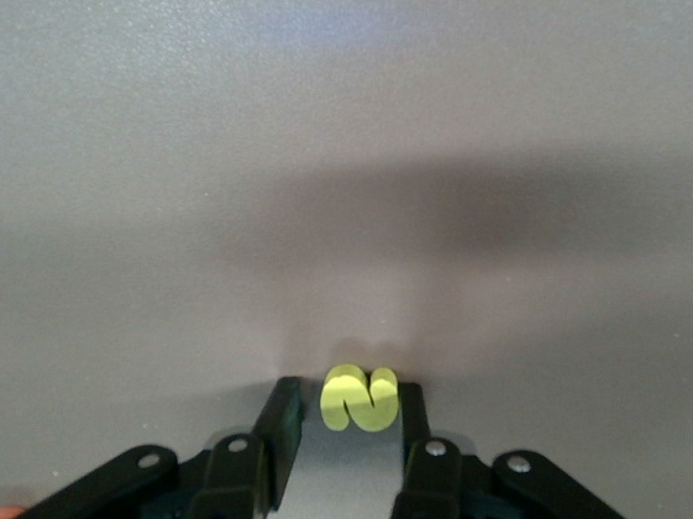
**Let me know the depth of the yellow letter. Use mm.**
That's 148 mm.

**How broad is the yellow letter? Use mm.**
The yellow letter: about 24 mm.

